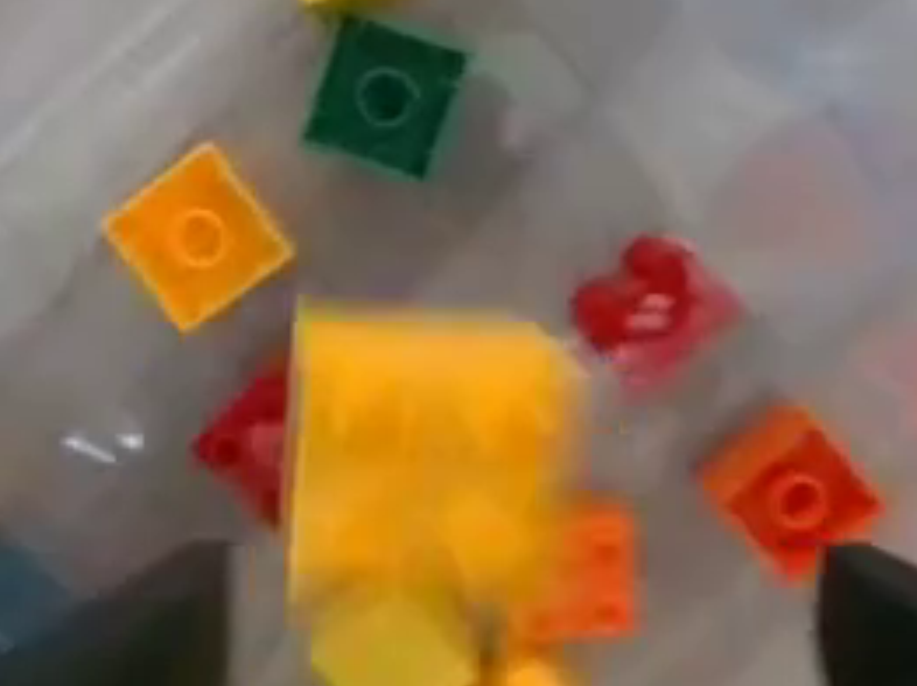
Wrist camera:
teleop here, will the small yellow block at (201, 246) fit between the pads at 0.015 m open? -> No.
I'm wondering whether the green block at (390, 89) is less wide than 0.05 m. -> Yes.
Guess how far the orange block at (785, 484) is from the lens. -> About 0.274 m.
